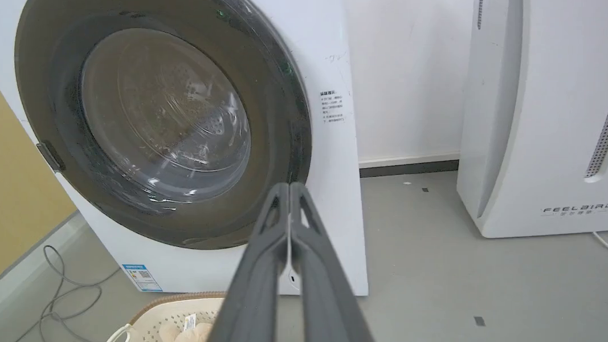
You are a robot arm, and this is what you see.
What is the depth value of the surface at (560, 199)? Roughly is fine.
63 cm from the camera.
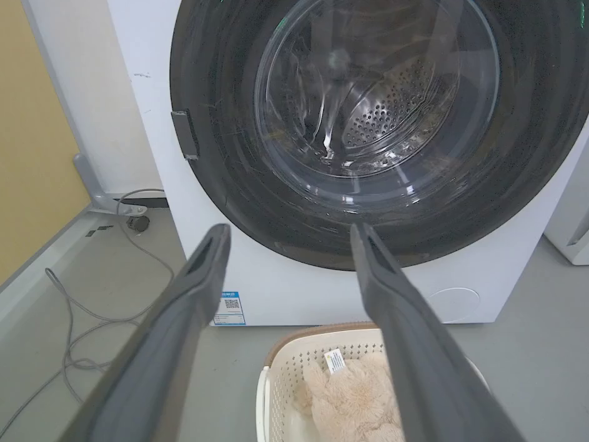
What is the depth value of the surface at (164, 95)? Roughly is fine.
38 cm from the camera.
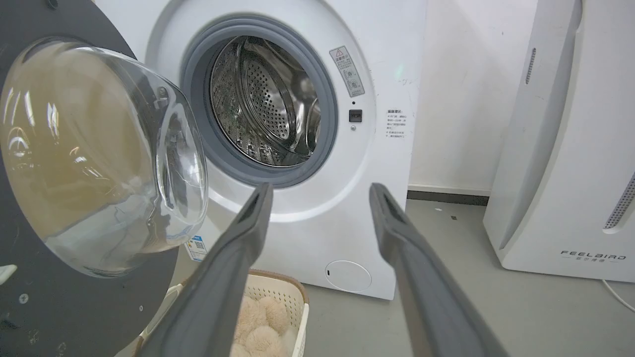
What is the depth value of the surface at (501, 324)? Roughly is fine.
55 cm from the camera.
